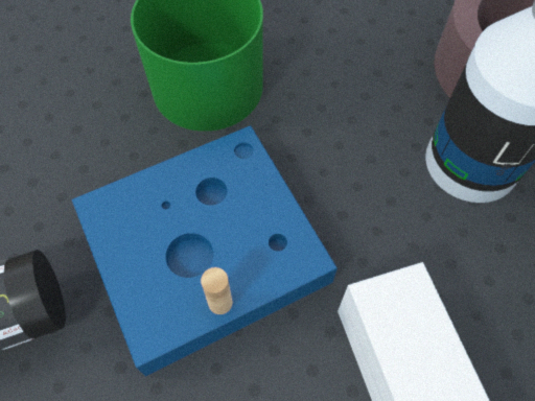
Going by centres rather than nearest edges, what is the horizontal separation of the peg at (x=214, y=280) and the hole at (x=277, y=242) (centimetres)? 5 cm
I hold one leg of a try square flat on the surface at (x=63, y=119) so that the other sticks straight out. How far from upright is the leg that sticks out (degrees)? 0 deg
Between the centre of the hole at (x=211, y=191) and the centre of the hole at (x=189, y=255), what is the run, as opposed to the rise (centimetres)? 4 cm
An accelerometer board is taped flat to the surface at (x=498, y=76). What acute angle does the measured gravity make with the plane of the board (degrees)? 33 deg
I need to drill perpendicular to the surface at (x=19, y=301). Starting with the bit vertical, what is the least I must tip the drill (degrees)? 27 deg
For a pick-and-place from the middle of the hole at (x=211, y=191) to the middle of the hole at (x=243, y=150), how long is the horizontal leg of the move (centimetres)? 4 cm
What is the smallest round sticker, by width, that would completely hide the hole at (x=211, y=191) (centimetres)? 2 cm
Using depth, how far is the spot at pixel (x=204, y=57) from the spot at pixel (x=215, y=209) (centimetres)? 14 cm
